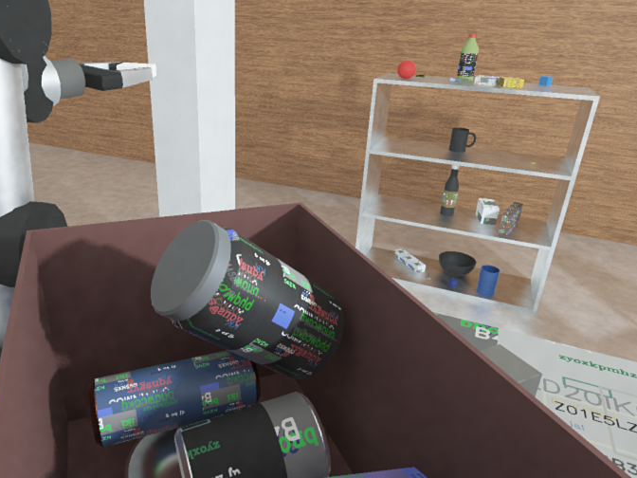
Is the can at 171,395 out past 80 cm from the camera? no
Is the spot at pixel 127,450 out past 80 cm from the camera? no
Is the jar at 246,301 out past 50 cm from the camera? no
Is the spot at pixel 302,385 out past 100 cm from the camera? no
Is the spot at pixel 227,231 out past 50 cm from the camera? no
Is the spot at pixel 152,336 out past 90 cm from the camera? no
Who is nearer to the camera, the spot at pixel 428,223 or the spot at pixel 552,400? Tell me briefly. Pretty sure it's the spot at pixel 552,400.
